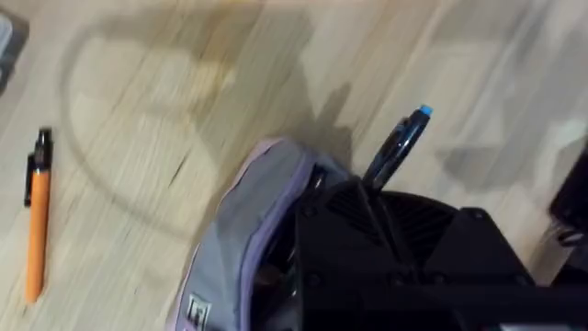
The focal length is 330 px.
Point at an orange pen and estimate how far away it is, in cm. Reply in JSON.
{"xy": [38, 226], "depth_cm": 26.3}
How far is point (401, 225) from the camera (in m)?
0.154
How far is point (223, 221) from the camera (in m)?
0.255
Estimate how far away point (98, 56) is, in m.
0.257
